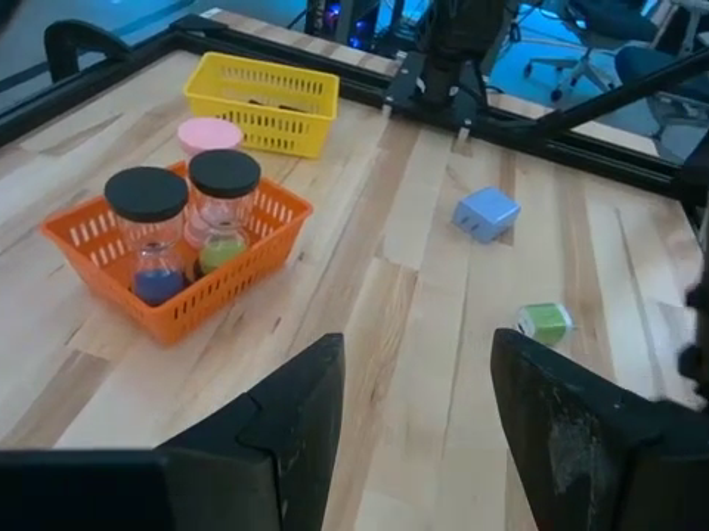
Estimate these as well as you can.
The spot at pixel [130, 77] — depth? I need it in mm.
595 millimeters.
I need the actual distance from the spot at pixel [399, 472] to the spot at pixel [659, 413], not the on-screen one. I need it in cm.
25.4 centimeters.
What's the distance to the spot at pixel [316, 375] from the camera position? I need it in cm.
8.0 centimeters.
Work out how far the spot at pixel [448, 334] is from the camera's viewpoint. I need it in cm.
38.2 centimeters.
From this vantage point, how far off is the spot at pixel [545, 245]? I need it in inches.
19.4 inches.
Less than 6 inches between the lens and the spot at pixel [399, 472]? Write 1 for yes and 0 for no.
0
